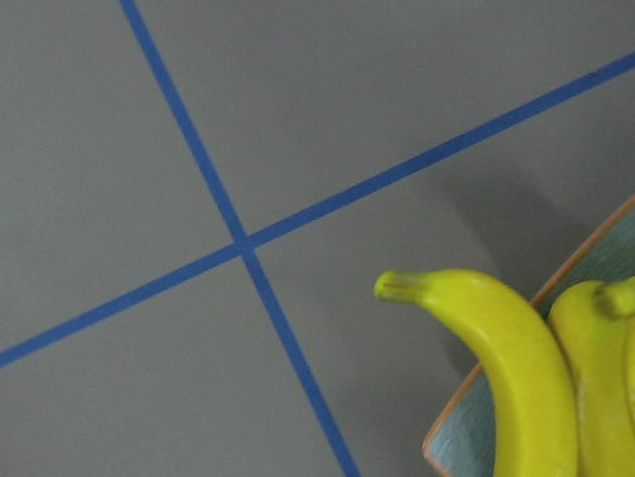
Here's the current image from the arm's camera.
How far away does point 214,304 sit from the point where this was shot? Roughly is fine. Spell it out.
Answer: Four hundred twelve millimetres
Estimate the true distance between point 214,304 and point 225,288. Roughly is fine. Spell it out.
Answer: Fourteen millimetres
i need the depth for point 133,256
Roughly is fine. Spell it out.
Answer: Four hundred seventeen millimetres
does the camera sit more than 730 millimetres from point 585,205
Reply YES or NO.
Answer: NO
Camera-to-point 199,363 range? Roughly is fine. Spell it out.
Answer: Four hundred nine millimetres
